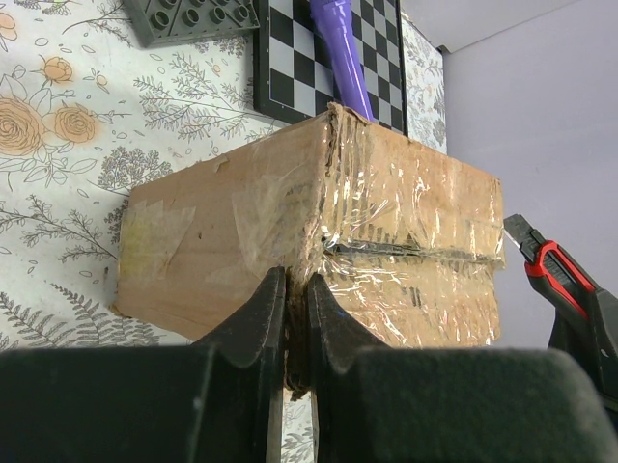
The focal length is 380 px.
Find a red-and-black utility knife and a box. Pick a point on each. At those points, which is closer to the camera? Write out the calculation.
Red-and-black utility knife: at (556, 277), depth ≈ 26.8 cm
Box: at (335, 185), depth ≈ 14.1 cm
Depths: 14.1 < 26.8
Closer: box
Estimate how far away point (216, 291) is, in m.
0.171
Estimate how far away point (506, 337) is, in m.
0.729
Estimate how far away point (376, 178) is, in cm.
15.9
